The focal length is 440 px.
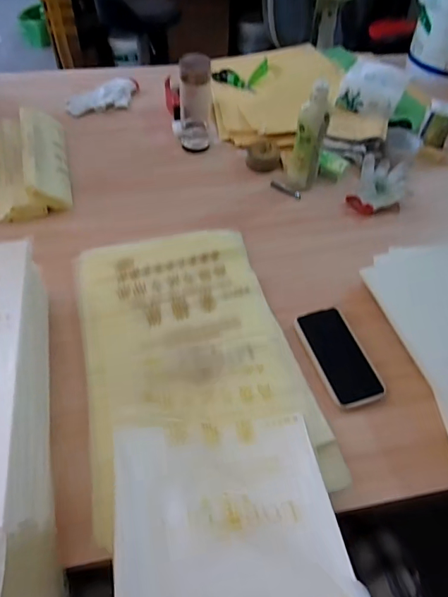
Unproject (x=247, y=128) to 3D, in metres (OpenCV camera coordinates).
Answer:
(0.055, -0.394, 1.009)

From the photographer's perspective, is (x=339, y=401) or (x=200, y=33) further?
(x=200, y=33)

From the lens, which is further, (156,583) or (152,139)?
(152,139)

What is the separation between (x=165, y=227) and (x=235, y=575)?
0.64 metres

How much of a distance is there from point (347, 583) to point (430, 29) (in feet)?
4.04

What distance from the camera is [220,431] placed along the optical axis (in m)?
0.59

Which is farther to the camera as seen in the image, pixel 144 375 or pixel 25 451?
pixel 144 375

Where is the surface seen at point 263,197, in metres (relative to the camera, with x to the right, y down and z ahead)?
(0.082, -0.211, 0.906)

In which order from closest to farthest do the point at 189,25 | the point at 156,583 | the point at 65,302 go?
the point at 156,583 < the point at 65,302 < the point at 189,25

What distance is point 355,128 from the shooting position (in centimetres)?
98.2

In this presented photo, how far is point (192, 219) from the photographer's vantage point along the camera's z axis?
0.92 meters

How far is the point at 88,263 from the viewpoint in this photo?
29.44 inches

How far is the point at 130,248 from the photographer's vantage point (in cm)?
78.4

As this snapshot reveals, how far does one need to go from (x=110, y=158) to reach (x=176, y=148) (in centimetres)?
15.2

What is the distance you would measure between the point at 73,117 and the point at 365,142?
68.1 cm

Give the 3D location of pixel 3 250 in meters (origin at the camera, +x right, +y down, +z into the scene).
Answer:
(-0.306, -0.067, 0.598)

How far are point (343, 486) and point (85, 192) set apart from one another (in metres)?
0.73

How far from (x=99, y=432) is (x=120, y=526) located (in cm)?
14.6

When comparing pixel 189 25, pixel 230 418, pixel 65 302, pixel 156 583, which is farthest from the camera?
pixel 189 25

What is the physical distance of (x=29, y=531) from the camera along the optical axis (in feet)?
1.46

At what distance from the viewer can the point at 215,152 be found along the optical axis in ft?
3.21

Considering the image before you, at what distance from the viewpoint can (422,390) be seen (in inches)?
25.15

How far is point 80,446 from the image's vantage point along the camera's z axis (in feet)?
1.92
